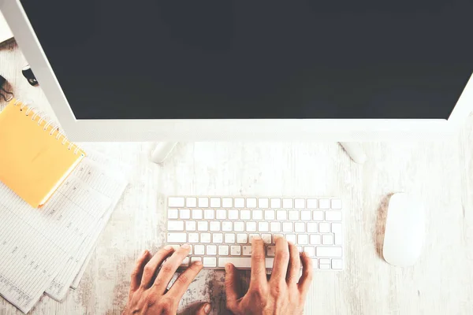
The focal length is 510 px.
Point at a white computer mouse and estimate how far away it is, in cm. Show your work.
Pixel: (404, 230)
Edge pixels: (400, 265), (407, 194)
Apparent size = √((407 − 400)² + (265 − 194)²) = 71 px
Real size ≈ 11.3 cm
Depth = focal length × real size ÷ apparent size = 510 × 11.3 ÷ 71 = 81.2 cm
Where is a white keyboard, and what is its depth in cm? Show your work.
Pixel: (261, 220)
Edge pixels: (168, 226), (343, 229)
Apparent size = √((343 − 168)² + (229 − 226)²) = 175 px
Real size ≈ 27.9 cm
Depth = focal length × real size ÷ apparent size = 510 × 27.9 ÷ 175 = 81.3 cm
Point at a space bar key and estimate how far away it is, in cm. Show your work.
Pixel: (242, 261)
Edge pixels: (218, 261), (272, 262)
Apparent size = √((272 − 218)² + (262 − 261)²) = 54 px
Real size ≈ 8.5 cm
Depth = focal length × real size ÷ apparent size = 510 × 8.5 ÷ 54 = 80.3 cm
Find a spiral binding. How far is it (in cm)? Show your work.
Pixel: (47, 124)
Edge pixels: (16, 99), (80, 150)
Apparent size = √((80 − 16)² + (150 − 99)²) = 82 px
Real size ≈ 13.4 cm
Depth = focal length × real size ÷ apparent size = 510 × 13.4 ÷ 82 = 83.3 cm
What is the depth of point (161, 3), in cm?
58.4
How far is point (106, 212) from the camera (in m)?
0.827
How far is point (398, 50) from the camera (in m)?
0.622
